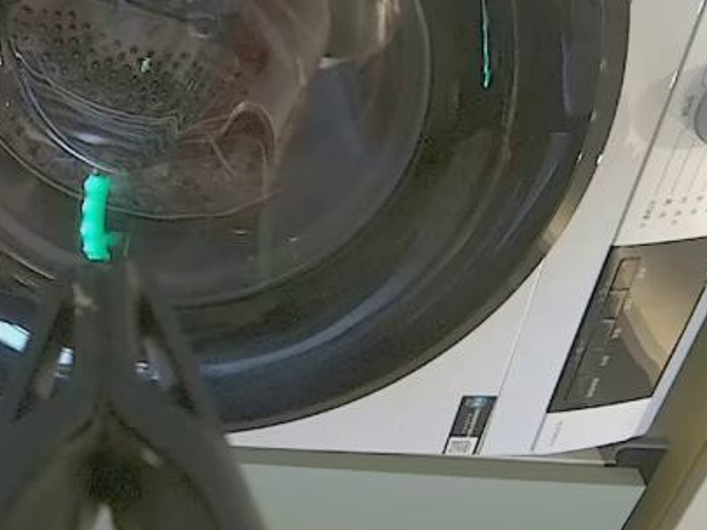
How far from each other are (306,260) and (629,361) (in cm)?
23.8

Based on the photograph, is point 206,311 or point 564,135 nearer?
point 564,135

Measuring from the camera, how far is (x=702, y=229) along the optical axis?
56.1 centimetres

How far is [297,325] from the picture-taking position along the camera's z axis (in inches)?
21.44

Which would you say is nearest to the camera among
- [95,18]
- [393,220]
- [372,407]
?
[95,18]

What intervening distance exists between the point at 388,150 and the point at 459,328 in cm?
11.9

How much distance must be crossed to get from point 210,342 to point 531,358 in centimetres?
21.3

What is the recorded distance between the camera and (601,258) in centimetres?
56.3

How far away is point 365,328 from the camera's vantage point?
0.542 metres

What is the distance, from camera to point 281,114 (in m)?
0.485

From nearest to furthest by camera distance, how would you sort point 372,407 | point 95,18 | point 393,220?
point 95,18 < point 393,220 < point 372,407

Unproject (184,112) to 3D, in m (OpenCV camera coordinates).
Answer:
(-0.096, -0.088, 0.485)

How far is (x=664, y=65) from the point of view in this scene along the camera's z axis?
48.0 cm

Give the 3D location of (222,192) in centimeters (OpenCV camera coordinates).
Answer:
(-7.8, -4.3, 51.6)

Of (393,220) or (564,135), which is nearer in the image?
(564,135)

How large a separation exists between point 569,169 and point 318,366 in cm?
19.0

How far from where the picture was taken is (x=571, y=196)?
0.488 metres

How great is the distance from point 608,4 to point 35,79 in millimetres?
296

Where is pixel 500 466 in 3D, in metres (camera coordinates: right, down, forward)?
(0.105, 0.152, 0.718)

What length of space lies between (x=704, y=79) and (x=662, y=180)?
0.064 metres

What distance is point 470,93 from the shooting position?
18.03 inches

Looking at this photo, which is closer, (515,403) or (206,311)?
(206,311)

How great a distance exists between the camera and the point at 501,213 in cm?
49.5
